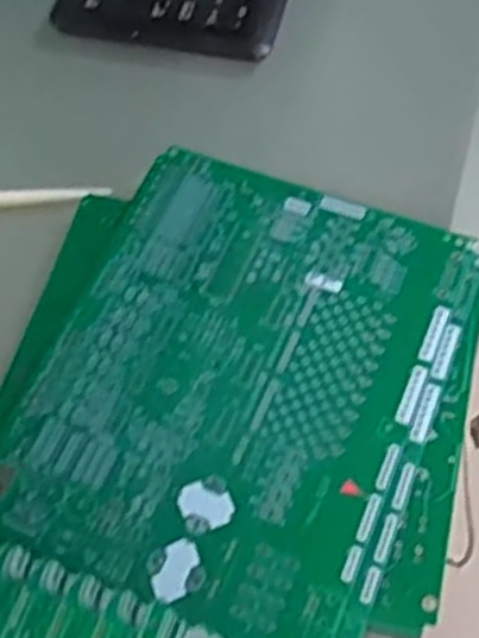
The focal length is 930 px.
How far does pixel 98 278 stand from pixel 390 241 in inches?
6.71

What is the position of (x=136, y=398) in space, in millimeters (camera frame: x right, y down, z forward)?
(-55, 42, 507)

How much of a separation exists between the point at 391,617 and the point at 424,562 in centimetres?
3.2

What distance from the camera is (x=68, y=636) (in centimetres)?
28.3

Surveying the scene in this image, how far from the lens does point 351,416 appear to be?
1.608 feet

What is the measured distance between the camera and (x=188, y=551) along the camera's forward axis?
0.47 metres

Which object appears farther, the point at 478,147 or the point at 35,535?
the point at 478,147

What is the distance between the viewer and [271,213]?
1.809 feet

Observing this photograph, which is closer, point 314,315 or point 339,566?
point 339,566

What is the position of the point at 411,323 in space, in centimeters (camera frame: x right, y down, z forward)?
(9.5, 0.3, 51.2)

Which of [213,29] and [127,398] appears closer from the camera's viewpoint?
[127,398]

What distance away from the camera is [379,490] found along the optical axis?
47.5cm

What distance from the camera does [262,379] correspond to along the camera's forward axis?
0.51 meters

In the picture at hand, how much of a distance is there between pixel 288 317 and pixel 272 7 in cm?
24.6

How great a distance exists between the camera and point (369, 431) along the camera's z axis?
48.5 cm

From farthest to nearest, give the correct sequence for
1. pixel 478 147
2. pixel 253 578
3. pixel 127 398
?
pixel 478 147, pixel 127 398, pixel 253 578

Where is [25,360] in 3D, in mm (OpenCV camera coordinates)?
(-118, 22, 525)

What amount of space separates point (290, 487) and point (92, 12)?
14.56 inches

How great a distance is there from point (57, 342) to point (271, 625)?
0.626ft

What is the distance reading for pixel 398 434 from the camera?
0.49m

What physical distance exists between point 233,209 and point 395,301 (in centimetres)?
11.3

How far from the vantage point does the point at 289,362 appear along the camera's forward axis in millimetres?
508

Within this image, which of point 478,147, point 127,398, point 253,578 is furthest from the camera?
point 478,147
